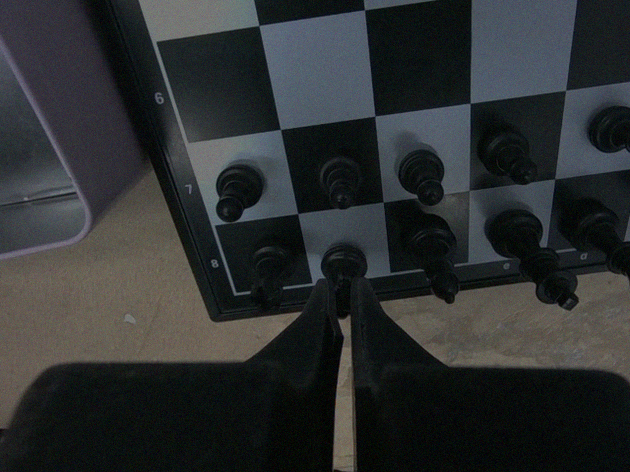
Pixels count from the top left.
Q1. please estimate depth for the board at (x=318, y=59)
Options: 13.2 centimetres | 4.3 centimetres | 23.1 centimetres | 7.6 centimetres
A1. 13.2 centimetres

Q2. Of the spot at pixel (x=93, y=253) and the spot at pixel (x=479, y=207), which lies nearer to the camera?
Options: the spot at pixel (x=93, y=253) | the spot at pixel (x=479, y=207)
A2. the spot at pixel (x=479, y=207)

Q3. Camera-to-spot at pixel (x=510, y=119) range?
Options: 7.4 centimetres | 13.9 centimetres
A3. 13.9 centimetres

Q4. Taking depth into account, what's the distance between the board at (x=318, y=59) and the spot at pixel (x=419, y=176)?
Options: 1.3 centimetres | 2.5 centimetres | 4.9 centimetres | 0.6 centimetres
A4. 4.9 centimetres

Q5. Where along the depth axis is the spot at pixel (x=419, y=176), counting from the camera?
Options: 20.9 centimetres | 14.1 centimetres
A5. 14.1 centimetres

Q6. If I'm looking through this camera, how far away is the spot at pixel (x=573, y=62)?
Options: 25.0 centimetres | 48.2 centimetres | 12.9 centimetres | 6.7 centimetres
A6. 12.9 centimetres

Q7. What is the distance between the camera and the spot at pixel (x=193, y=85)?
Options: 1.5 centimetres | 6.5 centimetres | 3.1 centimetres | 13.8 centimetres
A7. 13.8 centimetres

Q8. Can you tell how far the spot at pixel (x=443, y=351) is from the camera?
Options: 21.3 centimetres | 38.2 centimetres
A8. 21.3 centimetres

